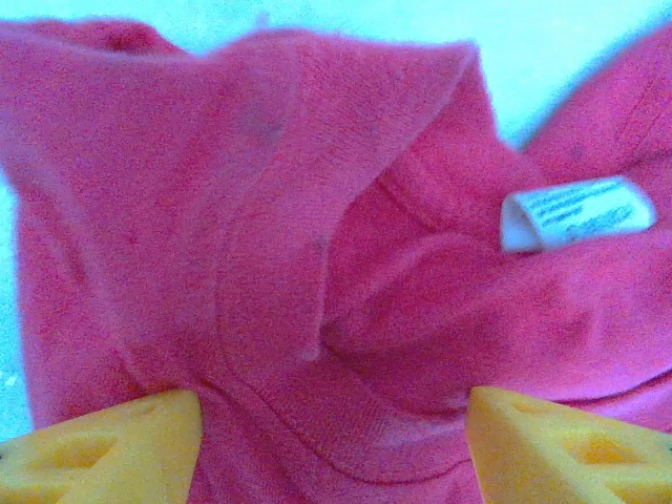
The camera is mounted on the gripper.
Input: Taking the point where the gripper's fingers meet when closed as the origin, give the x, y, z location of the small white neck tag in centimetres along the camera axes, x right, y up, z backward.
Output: (5.7, 4.5, -1.0)
